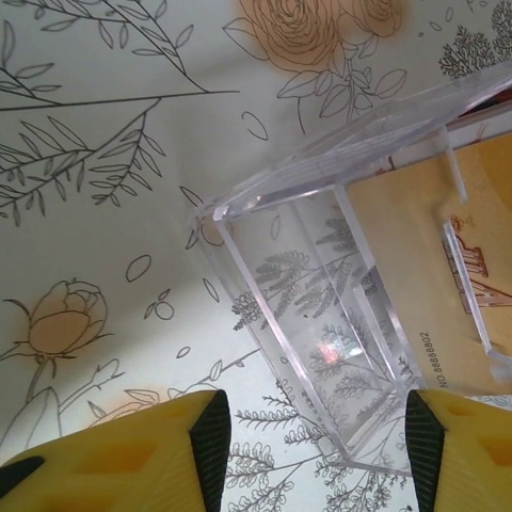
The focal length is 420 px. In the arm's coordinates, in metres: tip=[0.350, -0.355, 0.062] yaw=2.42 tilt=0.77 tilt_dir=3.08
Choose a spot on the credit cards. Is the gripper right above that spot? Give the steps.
Credit cards: pixel (509, 256)
Spot straight below the gripper: (232, 367)
Error right in the image ~ 0.055 m
Error up in the image ~ 0.033 m
Image right, in the arm's axes = (cos(yaw), sin(yaw)) = (cos(2.42), sin(2.42)) = (-0.751, 0.661)
Image up, in the arm's axes = (-sin(yaw), cos(yaw)) = (-0.661, -0.751)
Move = error right * image right + error up * image up = 0.055 * (-0.751, 0.661) + 0.033 * (-0.661, -0.751) = (-0.063, 0.012) m
Target = tip + move = (0.350, -0.355) + (-0.063, 0.012) = (0.287, -0.343) m
Distance to move = sqrt((-0.063)**2 + 0.012**2) = 0.064 m
Lined up (within 0.02 m)? 0.064 >= 0.02, so no
